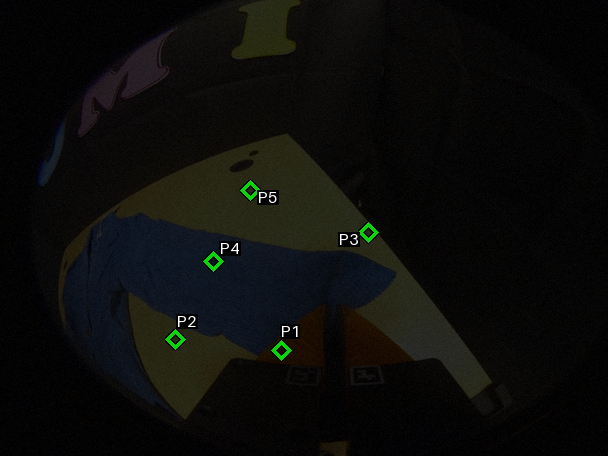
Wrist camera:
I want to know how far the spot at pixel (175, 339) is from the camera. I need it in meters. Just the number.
0.151

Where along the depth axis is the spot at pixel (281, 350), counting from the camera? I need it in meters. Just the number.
0.086

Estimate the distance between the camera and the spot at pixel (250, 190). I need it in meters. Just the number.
0.317

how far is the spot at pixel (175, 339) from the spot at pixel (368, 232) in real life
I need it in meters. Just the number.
0.259

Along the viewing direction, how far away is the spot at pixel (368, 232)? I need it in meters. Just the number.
0.222

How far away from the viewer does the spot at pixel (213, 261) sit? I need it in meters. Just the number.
0.222

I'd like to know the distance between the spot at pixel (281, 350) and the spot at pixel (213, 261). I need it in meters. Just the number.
0.168

